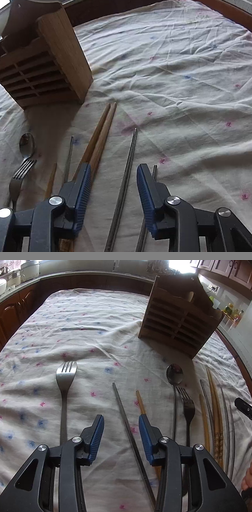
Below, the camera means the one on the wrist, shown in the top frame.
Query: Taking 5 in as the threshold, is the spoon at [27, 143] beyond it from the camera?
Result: Yes.
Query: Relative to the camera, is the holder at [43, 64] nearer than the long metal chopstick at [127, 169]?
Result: No.
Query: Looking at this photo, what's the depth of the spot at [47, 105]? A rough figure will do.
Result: Its depth is about 0.28 m.
